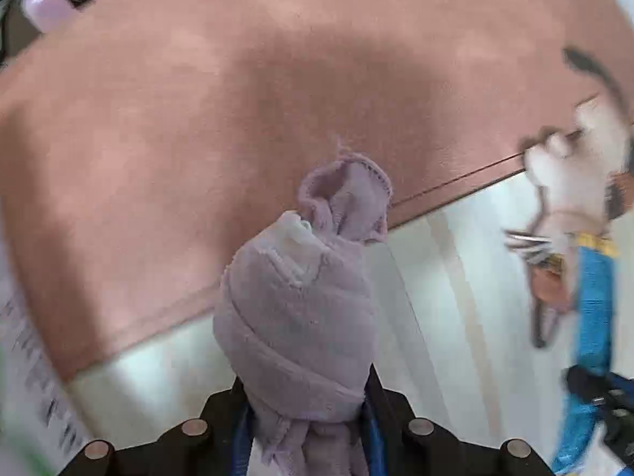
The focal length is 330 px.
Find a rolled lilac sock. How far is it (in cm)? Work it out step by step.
Position in the image: (301, 310)
Edge pixels: (214, 333), (373, 339)
Size in pixels = √((373 - 214)² + (339 - 333)²) = 159 px
Actual size ≈ 4.7 cm
Depth = focal length × actual size / size in pixels = 330 × 4.7 / 159 = 9.8 cm
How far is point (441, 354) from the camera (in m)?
0.177
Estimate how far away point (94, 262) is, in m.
0.157
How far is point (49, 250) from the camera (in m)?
0.154
